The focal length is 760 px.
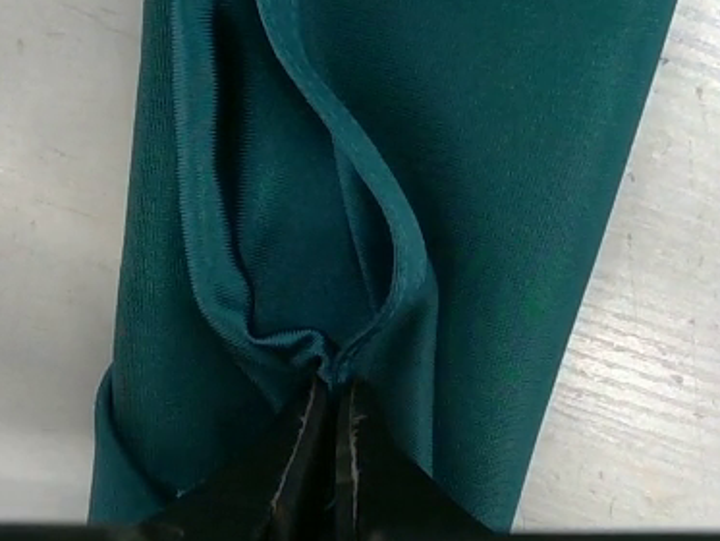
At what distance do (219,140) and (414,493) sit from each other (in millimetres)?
79

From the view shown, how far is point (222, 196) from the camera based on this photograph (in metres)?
0.141

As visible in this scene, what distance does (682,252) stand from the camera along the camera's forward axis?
0.139 meters

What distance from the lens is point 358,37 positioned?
5.25 inches

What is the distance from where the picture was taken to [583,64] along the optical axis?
0.416 ft

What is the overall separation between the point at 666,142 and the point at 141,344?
10.6 cm

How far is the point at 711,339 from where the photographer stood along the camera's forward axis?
0.469 ft

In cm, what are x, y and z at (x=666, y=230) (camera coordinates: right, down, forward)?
(5.6, -0.7, 13.9)

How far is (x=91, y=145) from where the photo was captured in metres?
0.147

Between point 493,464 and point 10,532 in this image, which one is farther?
point 493,464

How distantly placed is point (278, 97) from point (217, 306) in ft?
0.131

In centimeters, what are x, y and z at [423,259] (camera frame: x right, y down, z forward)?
(1.1, -0.2, 13.5)

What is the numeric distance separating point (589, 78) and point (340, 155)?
0.044 meters

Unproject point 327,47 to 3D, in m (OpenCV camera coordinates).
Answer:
(-0.006, -0.039, 0.135)

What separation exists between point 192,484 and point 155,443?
1.2cm

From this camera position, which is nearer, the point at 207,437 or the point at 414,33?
the point at 414,33

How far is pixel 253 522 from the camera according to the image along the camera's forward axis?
78mm

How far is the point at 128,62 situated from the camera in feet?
0.466

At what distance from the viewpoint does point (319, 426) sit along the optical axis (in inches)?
4.60

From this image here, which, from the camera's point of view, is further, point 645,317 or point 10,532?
point 645,317

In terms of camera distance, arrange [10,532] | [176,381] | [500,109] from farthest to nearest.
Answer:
1. [176,381]
2. [500,109]
3. [10,532]

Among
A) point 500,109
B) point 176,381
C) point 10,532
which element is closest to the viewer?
point 10,532

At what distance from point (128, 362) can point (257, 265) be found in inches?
1.41
